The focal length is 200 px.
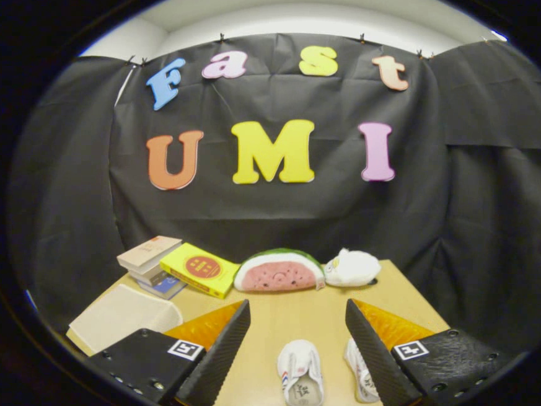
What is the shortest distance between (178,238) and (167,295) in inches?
17.00

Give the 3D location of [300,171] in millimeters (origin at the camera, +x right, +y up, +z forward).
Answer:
(127, 157, 843)

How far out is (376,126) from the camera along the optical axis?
30.70 inches

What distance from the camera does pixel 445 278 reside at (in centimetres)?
67.2

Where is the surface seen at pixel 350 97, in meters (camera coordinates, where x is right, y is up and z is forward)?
(0.356, 0.597, 0.782)

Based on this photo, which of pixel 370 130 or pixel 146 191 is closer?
pixel 370 130

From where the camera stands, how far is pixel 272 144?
2.769 ft

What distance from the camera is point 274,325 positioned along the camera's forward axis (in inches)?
17.15

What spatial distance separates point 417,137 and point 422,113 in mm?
195

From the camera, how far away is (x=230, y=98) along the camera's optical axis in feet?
2.728

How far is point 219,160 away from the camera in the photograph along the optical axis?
0.870 m

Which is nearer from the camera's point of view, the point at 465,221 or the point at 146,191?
the point at 465,221

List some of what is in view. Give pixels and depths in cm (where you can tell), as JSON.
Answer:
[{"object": "wooden table", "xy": [299, 312], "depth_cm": 48.6}, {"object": "pale storage box", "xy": [119, 316]}, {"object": "yellow book", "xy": [199, 270], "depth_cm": 62.1}, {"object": "white plush toy", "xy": [351, 268], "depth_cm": 56.1}, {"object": "watermelon-slice plush", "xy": [279, 273], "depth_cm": 58.5}]

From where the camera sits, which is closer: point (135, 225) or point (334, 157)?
point (334, 157)

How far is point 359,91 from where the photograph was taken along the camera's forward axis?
769mm

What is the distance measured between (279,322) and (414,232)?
81.9 centimetres

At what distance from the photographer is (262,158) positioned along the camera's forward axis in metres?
0.854

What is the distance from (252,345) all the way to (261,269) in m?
0.276
